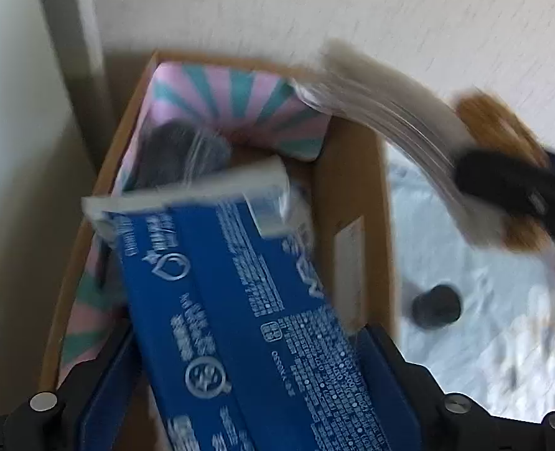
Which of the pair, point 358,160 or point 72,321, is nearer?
point 72,321

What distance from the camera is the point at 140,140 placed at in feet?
0.854

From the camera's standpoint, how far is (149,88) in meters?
0.275

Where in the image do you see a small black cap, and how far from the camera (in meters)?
[437, 306], 0.325 meters

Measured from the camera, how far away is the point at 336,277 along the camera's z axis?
292 mm

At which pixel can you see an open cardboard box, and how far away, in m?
[354,198], 0.289 m

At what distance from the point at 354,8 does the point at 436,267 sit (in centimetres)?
26.0

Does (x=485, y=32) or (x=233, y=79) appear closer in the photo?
(x=485, y=32)

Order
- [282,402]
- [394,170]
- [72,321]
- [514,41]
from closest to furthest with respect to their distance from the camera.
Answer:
[282,402]
[72,321]
[514,41]
[394,170]

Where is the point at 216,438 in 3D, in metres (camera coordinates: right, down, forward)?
(-0.015, 0.056, 0.089)

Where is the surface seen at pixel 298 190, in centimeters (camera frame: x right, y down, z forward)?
(2.1, -3.4, 36.5)

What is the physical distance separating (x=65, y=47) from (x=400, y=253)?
0.353 m

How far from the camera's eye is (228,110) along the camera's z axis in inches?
12.93

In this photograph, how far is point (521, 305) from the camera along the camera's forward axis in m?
0.374

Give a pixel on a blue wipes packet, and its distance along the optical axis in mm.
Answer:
(246, 341), 102 mm

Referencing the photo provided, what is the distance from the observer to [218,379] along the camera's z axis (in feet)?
0.315

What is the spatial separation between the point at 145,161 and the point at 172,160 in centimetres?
2.1

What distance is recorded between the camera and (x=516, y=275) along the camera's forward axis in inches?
15.45

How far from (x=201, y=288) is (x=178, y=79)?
25.0 centimetres

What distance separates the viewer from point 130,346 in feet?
0.323

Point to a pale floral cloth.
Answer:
[501,347]
